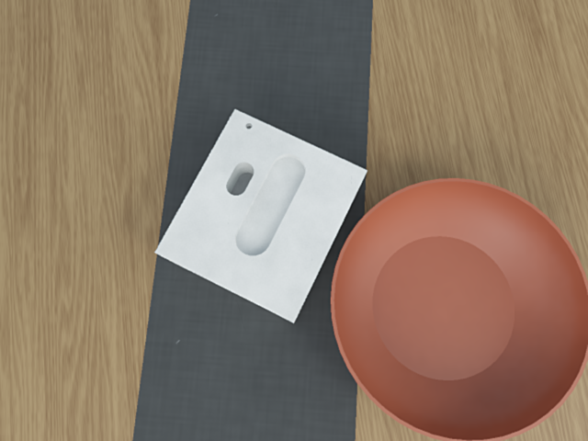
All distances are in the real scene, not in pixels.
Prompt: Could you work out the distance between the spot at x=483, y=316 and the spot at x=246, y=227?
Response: approx. 24.3 centimeters

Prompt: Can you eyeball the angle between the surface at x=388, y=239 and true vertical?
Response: approx. 54°

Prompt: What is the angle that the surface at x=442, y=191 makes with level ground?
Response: approx. 66°

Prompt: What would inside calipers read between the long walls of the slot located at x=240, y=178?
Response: approx. 1.9 centimeters

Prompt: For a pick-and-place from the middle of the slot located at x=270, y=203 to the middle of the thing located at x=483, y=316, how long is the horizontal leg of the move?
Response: approx. 18.7 centimeters

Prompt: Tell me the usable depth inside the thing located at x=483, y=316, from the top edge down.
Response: approx. 5.3 centimeters

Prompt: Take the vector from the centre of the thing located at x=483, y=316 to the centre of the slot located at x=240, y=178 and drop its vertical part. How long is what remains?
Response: approx. 22.3 centimeters

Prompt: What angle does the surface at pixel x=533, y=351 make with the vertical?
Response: approx. 53°

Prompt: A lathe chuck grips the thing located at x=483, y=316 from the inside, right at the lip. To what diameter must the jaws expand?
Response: approx. 22.0 centimeters

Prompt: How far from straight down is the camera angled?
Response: approx. 12°

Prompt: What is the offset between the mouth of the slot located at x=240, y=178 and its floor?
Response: approx. 3.1 centimeters

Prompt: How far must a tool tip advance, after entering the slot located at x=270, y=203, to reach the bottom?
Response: approx. 0.8 centimeters

